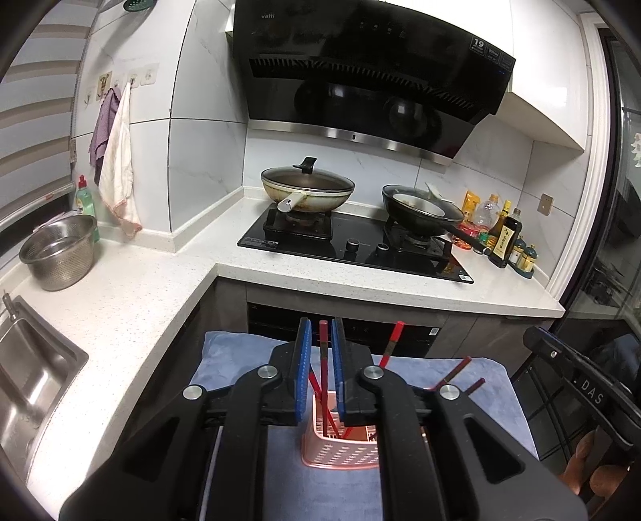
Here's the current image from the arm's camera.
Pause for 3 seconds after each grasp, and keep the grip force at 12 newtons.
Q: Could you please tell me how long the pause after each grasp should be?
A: 3 seconds
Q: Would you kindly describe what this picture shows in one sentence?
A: A kitchen with a white counter, a black stove holding two pans, and black gripper jaws with blue tips above a pink basket of red sticks on a blue cloth.
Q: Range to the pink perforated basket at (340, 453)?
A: 22.3 cm or so.
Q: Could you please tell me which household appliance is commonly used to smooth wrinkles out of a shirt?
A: An iron
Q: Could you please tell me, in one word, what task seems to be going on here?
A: Sorting
